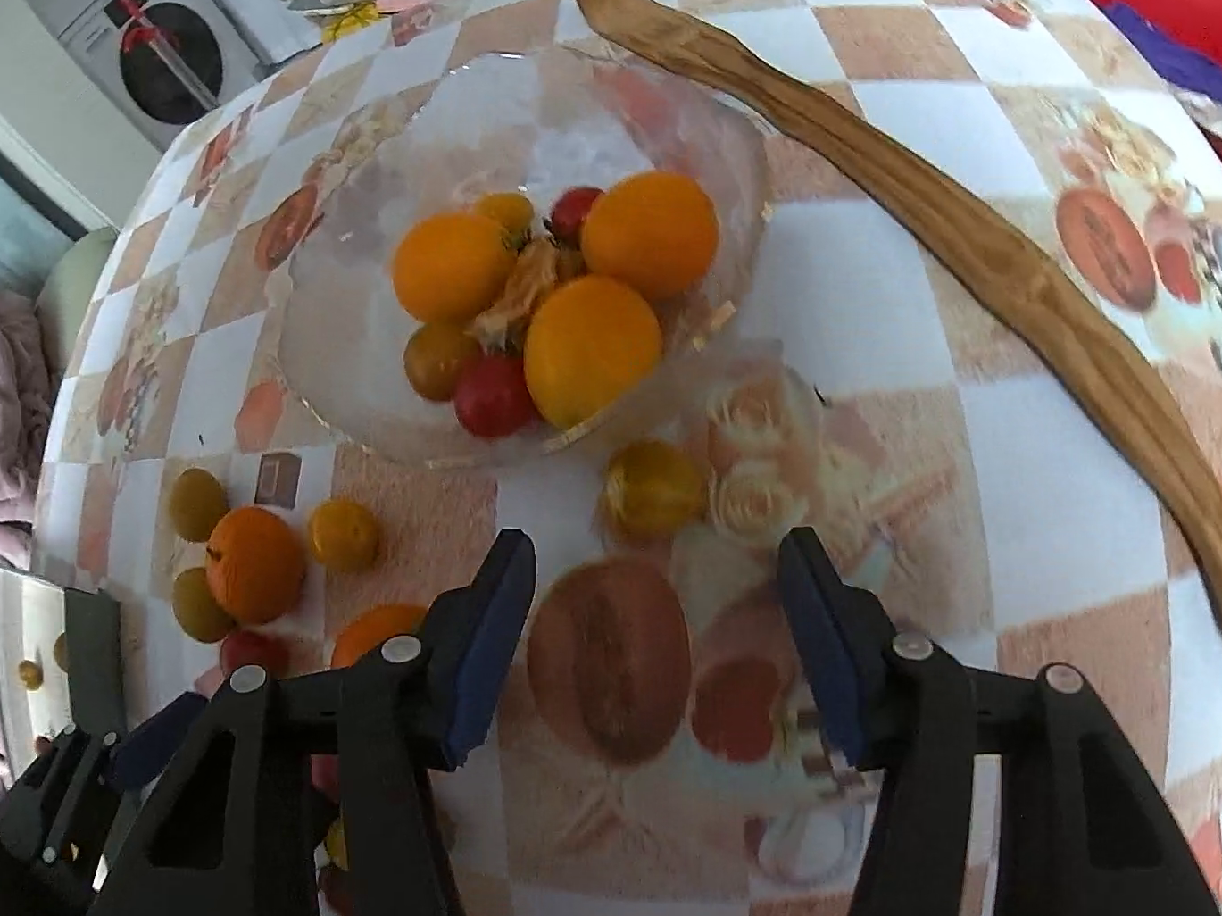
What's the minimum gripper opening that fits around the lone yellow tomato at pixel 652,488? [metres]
I'd put it at 0.024 m.

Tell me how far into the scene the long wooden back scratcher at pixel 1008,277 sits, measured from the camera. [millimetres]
I'd estimate 128 mm.

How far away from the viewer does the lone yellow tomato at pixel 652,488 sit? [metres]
Its depth is about 0.119 m.

